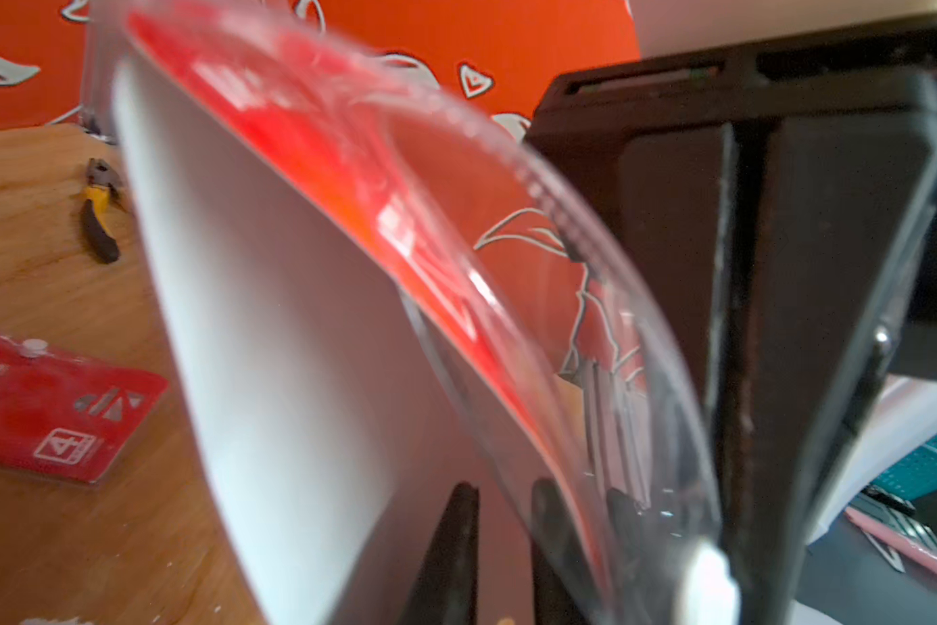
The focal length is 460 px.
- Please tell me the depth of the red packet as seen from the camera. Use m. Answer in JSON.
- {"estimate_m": 0.276}
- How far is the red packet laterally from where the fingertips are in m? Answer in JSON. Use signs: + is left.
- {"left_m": 0.293}
